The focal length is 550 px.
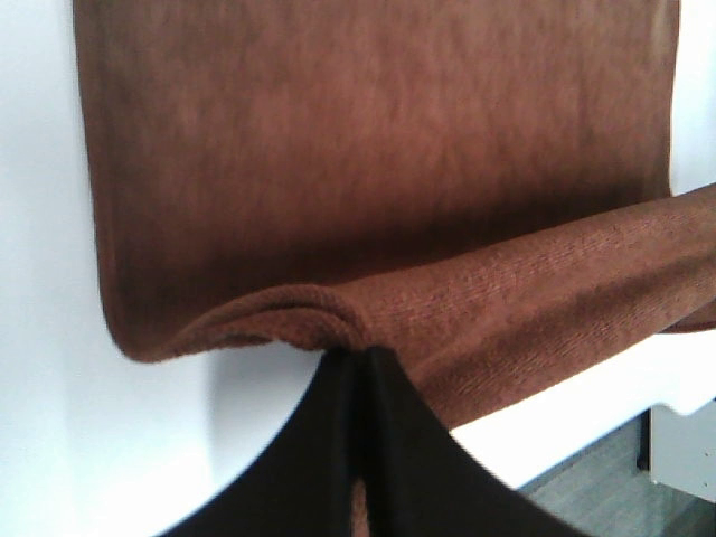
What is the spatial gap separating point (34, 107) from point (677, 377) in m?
0.40

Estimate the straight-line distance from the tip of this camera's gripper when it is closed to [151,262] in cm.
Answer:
7.1

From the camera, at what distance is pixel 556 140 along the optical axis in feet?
0.86

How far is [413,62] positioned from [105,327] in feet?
0.45

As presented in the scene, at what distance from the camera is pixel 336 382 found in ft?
0.33

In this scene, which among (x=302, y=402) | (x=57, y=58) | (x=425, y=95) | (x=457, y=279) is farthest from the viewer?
(x=425, y=95)

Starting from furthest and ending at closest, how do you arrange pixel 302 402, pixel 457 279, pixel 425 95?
pixel 425 95
pixel 457 279
pixel 302 402

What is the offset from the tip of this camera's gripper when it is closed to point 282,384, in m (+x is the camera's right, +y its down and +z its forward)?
(-0.025, 0.016, 0.067)

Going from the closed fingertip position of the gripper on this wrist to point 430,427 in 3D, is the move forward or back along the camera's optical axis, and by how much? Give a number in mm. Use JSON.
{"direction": "back", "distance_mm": 36}

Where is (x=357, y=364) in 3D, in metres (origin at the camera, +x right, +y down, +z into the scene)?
(0.000, 0.024, 0.109)

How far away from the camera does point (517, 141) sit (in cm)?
24.5

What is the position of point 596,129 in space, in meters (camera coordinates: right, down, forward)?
(0.122, -0.058, 0.282)

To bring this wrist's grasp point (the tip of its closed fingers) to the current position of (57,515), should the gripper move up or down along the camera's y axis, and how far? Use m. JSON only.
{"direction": "down", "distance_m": 0.041}

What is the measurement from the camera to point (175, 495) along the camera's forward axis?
0.17 meters

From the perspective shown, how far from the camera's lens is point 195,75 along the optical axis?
0.16m

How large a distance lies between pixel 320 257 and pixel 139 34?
8.6 cm

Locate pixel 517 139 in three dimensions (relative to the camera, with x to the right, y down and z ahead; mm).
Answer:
(71, -46, 245)

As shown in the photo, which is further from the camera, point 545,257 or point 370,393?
point 545,257

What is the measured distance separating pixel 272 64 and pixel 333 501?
0.448 ft

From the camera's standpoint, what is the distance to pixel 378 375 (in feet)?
0.34

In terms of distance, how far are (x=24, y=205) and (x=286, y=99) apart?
7.9 cm

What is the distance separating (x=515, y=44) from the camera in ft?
0.78

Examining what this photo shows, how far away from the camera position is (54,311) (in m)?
0.14

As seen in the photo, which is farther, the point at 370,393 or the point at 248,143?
the point at 248,143

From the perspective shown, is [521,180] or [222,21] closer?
[222,21]

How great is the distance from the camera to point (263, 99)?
0.555 feet

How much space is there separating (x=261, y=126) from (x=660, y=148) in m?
0.26
